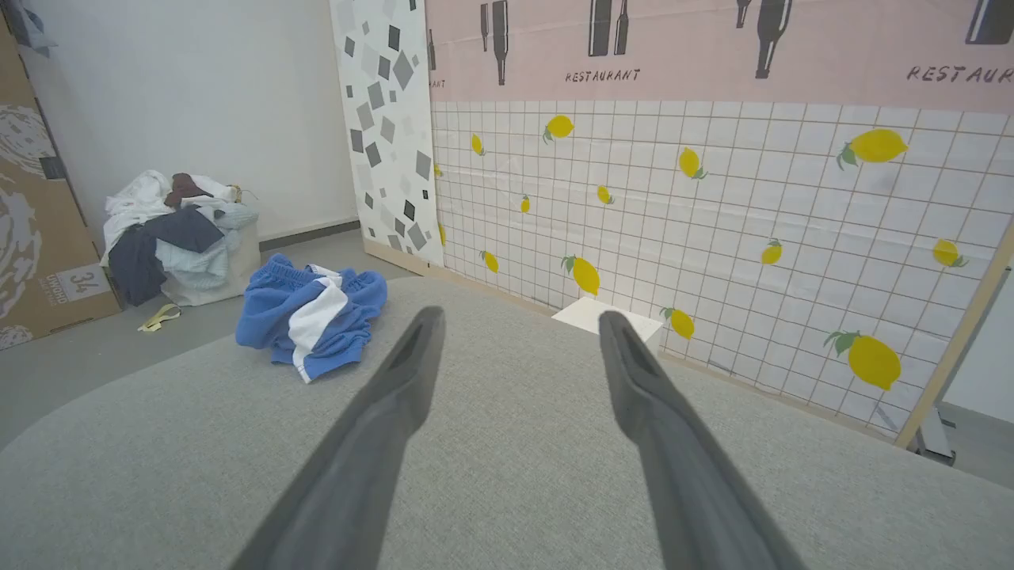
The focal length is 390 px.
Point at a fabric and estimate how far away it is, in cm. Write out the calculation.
Position in the image: (135, 267)
Endpoints: (126, 231), (145, 302)
Size in the image = sqrt((145 - 126)**2 + (302 - 231)**2) = 73 px
True size ~ 23.8 cm
Depth = focal length * true size / size in the image = 390 * 23.8 / 73 = 127.2 cm
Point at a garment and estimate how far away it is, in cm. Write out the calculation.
Position in the image: (311, 305)
Endpoints: (247, 288), (368, 339)
Size in the image = sqrt((368 - 247)**2 + (339 - 288)**2) = 131 px
True size ~ 13.4 cm
Depth = focal length * true size / size in the image = 390 * 13.4 / 131 = 39.9 cm
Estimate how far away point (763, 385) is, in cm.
80.1
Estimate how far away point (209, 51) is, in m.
1.498
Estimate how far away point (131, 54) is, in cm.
133.5
